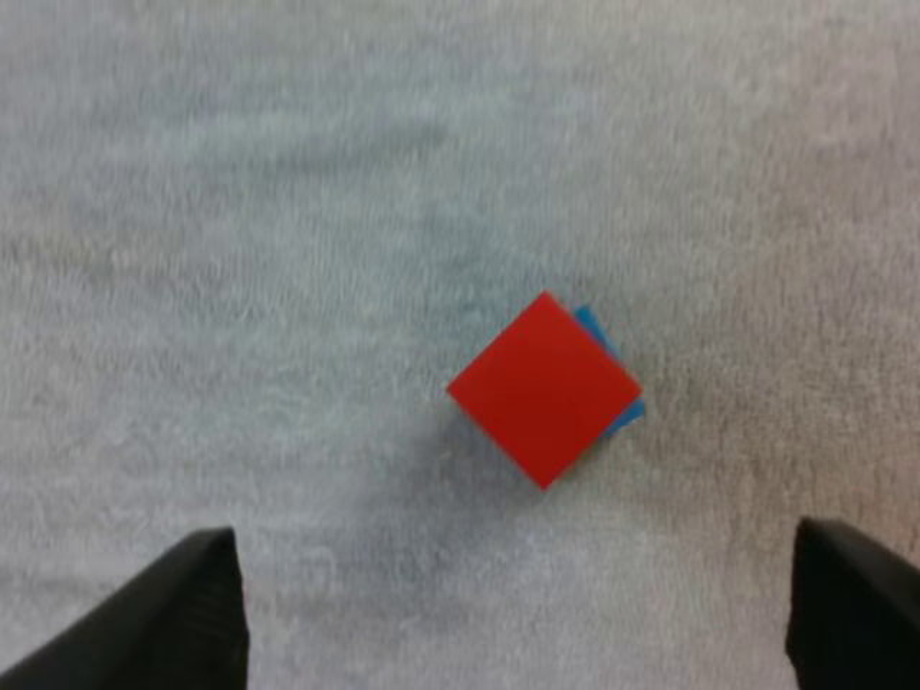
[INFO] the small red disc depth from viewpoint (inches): No small red disc in view
